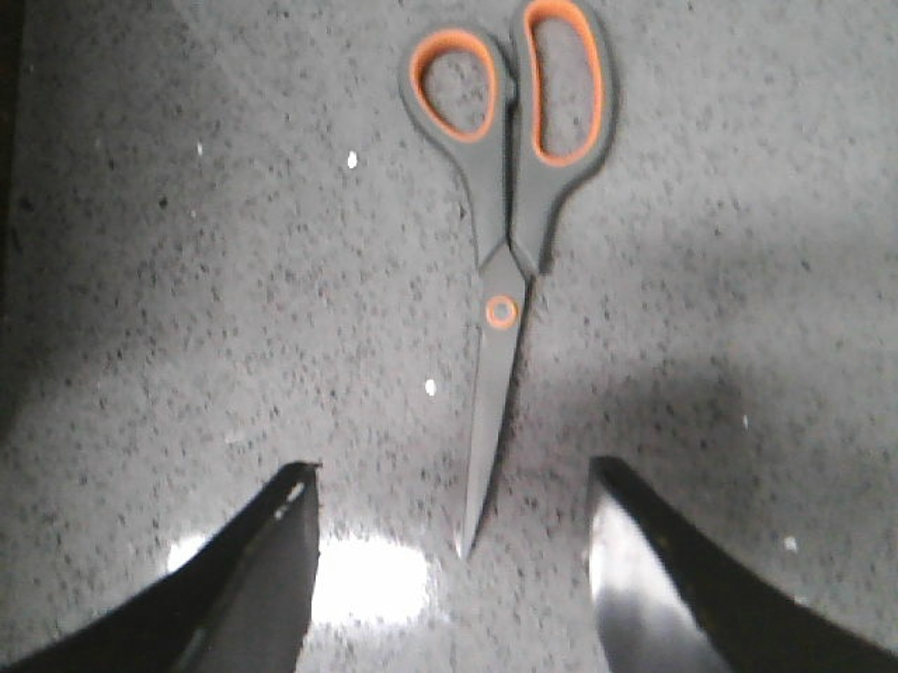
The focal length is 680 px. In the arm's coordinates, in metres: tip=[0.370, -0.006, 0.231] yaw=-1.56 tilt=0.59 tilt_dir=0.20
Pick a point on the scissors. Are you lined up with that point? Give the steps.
Scissors: pixel (512, 218)
Where the gripper would land: (502, 491)
Offset right in the image ≈ 0.009 m
Offset up in the image ≈ 0.095 m
Image right, in the arm's axes = (cos(yaw), sin(yaw)) = (cos(-1.56), sin(-1.56)) = (0.011, -1.000)
Image up, in the arm's axes = (-sin(yaw), cos(yaw)) = (1.000, 0.011)
Move = offset right × image right + offset up × image up = 0.009 × (0.011, -1.000) + 0.095 × (1.000, 0.011) = (0.095, -0.008) m
Target = tip + move = (0.370, -0.006) + (0.095, -0.008) = (0.465, -0.014) m
Length of the move = √(0.095² + (-0.008)²) = 0.095 m
Lined up (within 0.02 m)? 0.095 ≥ 0.02, so no
